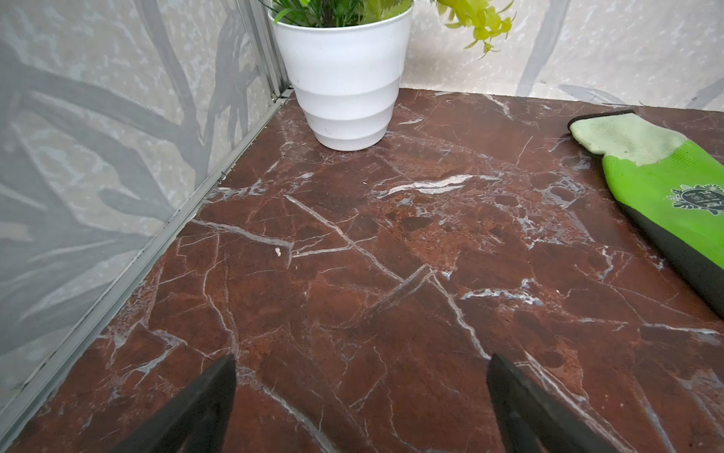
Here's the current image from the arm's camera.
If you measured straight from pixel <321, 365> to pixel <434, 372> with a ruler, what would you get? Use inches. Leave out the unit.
2.8

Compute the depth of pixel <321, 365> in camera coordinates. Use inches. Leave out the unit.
6.4

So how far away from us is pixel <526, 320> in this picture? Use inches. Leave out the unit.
6.8

